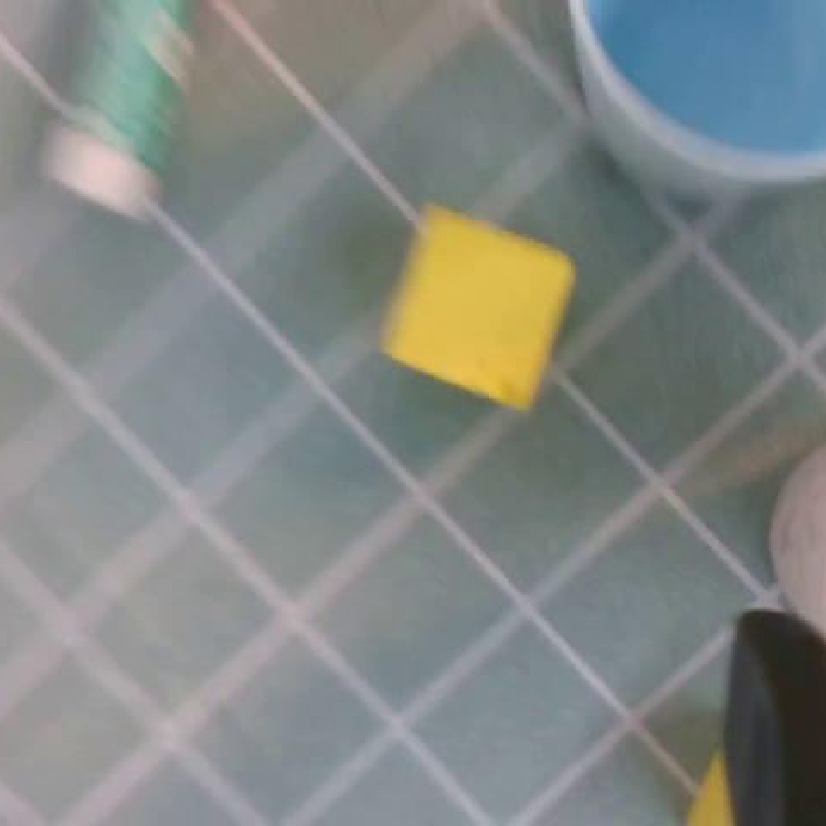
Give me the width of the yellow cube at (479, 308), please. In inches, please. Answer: 1.5 in
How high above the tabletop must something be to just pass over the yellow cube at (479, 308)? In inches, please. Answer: 1.5 in
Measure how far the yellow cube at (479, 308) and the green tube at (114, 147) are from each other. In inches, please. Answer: 4.1 in
